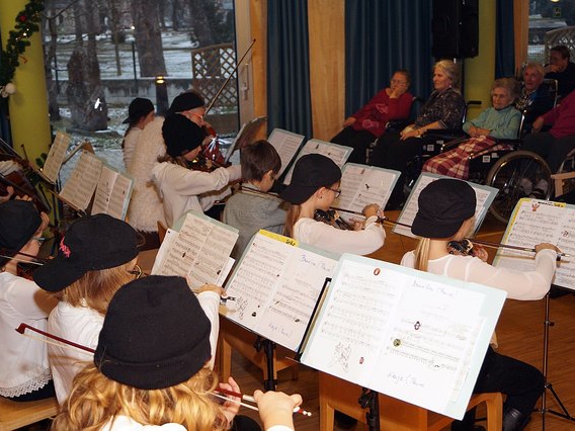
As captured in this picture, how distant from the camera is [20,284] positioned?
2.51 m

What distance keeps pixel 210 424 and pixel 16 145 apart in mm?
4888

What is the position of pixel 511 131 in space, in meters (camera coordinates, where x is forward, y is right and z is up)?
(5.50, 1.56, 0.59)

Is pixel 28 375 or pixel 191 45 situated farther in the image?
pixel 191 45

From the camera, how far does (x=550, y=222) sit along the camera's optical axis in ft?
8.88

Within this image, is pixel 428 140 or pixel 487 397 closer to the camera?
pixel 487 397

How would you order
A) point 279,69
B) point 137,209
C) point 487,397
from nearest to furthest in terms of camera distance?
point 487,397, point 137,209, point 279,69

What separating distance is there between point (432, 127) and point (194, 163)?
2.28 meters

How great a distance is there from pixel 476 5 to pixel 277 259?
4.84 metres

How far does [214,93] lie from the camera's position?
22.9 ft

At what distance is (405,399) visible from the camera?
6.04 feet

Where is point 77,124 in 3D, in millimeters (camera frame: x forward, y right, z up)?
(6871, -1819, 784)

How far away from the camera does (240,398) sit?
1.66 m

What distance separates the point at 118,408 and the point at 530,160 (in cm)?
446

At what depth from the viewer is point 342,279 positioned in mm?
2062

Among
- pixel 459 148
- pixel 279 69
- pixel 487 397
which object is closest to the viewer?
pixel 487 397

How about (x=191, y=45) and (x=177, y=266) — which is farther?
(x=191, y=45)

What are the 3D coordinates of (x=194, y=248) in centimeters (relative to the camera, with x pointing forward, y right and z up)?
(276, -32, -11)

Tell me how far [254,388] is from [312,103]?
3.99m

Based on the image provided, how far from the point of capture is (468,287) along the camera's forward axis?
1.85 meters

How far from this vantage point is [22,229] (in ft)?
8.45

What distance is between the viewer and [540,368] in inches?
131

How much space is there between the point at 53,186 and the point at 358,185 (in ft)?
7.31
